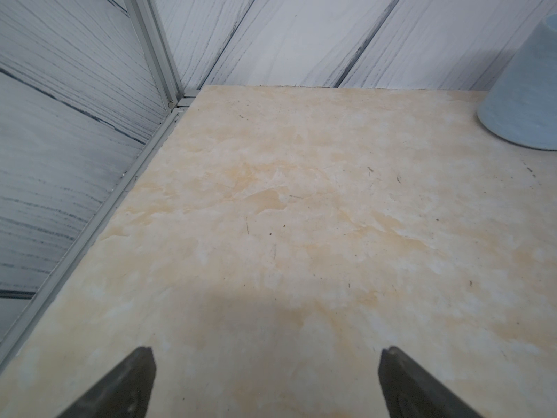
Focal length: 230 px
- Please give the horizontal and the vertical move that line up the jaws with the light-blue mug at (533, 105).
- 26.5 centimetres right and 7.9 centimetres up, then it's aligned.
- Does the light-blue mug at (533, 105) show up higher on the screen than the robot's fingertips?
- Yes.
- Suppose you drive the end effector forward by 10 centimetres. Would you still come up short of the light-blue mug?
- Yes.
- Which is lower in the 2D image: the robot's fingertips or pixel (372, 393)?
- Pixel (372, 393) is lower in the 2D image.
